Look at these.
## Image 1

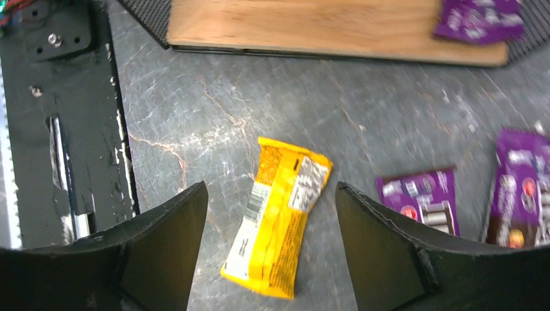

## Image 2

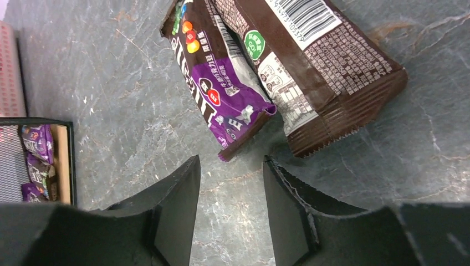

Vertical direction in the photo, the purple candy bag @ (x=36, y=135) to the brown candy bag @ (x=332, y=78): up.
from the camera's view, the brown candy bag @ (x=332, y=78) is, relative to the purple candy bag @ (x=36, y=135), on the right.
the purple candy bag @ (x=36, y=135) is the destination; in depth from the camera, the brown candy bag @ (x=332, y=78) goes farther
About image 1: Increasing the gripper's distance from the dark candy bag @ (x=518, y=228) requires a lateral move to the left.
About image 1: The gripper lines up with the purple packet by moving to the right.
